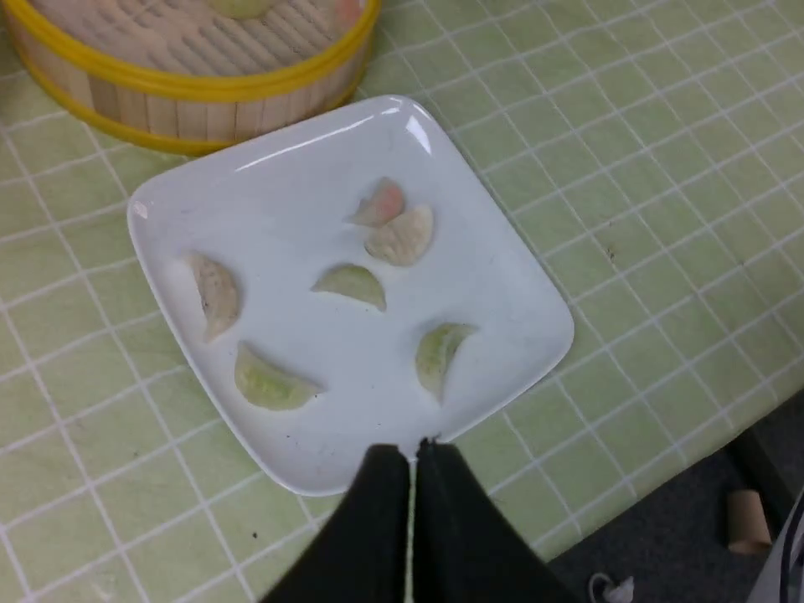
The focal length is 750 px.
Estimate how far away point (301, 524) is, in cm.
43.3
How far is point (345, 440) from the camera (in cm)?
45.3
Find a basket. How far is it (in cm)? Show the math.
Pixel: (184, 78)
Opposite edges: (34, 77), (360, 77)
Size in pixels = 360 - 34 = 326 px
Real size ≈ 21.4 cm
Depth = focal length × real size / size in pixels = 750 × 21.4 / 326 = 49.2 cm
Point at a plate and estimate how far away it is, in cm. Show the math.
Pixel: (251, 206)
Opposite edges: (191, 367), (497, 206)
Size in pixels = √((497 - 191)² + (367 - 206)²) = 346 px
Real size ≈ 23.5 cm
Depth = focal length × real size / size in pixels = 750 × 23.5 / 346 = 50.9 cm
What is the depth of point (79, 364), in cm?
43.9
